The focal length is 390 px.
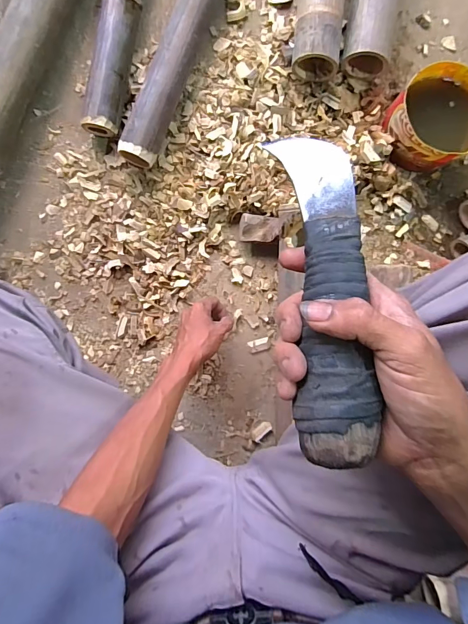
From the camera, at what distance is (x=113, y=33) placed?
518 millimetres

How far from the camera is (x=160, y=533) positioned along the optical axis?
1.355 ft

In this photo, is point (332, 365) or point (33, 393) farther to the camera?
point (33, 393)

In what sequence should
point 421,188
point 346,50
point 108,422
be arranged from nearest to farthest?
point 108,422 < point 346,50 < point 421,188

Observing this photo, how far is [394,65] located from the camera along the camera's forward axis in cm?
62.8

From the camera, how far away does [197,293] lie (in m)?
0.638

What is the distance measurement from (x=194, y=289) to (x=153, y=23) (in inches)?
17.93

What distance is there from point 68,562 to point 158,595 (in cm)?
13.0

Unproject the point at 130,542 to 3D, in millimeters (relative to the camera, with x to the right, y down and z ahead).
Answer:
(-101, 211, 415)

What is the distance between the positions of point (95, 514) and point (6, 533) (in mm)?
71

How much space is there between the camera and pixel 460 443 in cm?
20.1

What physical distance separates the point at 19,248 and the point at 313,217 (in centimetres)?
53.4

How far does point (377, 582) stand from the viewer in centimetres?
37.4

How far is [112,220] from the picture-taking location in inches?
23.81

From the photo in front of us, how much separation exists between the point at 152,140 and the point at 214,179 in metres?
0.113

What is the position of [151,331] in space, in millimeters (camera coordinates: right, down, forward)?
(-134, 19, 632)

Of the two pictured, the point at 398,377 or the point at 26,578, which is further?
the point at 26,578

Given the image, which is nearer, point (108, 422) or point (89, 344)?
point (108, 422)

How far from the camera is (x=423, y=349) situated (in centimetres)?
19.3

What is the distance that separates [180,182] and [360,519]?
0.499m

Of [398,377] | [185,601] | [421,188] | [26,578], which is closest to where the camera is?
[398,377]

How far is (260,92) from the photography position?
0.588 m

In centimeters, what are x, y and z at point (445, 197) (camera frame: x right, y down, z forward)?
(37.2, -21.4, 65.7)
